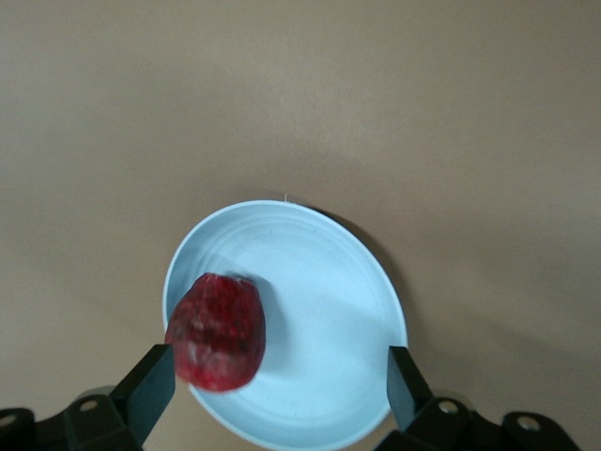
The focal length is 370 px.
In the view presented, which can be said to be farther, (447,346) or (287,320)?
(287,320)

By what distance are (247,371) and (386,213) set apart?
0.494ft

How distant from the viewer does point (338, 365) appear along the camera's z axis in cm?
27.7

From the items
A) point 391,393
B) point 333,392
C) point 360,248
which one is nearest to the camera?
point 391,393

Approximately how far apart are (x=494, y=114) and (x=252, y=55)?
0.17 meters

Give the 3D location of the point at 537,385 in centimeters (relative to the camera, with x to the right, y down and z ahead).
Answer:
(15.4, 10.2, 23.7)

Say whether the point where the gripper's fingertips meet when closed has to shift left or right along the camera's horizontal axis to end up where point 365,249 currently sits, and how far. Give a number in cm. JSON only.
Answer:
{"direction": "right", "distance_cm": 5.3}

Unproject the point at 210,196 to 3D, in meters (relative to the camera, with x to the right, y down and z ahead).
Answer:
(-0.076, -0.027, 0.298)

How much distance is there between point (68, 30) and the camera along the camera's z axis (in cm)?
32.3

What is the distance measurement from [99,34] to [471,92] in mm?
307

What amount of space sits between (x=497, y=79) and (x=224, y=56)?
191 millimetres

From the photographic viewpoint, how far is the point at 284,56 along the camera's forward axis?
0.26m

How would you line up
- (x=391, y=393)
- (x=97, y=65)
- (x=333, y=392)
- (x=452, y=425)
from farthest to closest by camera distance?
(x=97, y=65) → (x=333, y=392) → (x=391, y=393) → (x=452, y=425)

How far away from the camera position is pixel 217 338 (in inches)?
9.96

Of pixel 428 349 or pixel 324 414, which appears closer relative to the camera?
pixel 428 349

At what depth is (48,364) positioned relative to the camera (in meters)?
0.40

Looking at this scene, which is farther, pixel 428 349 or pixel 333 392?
pixel 333 392

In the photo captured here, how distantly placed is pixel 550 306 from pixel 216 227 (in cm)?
23.6

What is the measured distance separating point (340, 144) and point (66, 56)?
0.886 feet

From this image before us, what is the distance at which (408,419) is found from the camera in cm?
11.8

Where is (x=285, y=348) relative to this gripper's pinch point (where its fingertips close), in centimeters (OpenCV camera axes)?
(-0.4, 3.3, 12.7)

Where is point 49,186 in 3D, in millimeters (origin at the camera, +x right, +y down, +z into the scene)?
(-253, -43, 358)

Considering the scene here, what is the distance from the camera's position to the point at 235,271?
0.971ft

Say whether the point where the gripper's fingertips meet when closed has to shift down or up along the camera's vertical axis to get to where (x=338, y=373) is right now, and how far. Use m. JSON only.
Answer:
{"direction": "down", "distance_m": 0.048}

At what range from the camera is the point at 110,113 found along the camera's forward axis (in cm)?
32.0

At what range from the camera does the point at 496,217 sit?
0.23 m

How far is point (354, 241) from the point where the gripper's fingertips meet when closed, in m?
0.11
